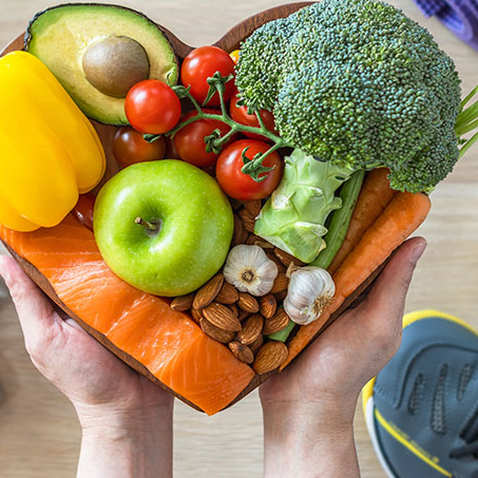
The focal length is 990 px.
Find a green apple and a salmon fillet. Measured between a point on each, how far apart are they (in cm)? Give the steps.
Green apple: pixel (164, 226), depth ~ 55.9 cm
Salmon fillet: pixel (131, 316), depth ~ 56.7 cm
Difference in the image plane ~ 5.5 cm
Depth difference = 56.7 - 55.9 = 0.8 cm
Total distance = sqrt(difference in the image plane**2 + depth difference**2) = sqrt(5.5**2 + 0.8**2) = 5.6 cm
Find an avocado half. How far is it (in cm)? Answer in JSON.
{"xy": [83, 34], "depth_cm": 57.1}
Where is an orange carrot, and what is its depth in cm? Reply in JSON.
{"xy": [367, 259], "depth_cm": 57.4}
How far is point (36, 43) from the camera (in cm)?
56.8
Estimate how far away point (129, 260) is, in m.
0.556
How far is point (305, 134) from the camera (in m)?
0.520
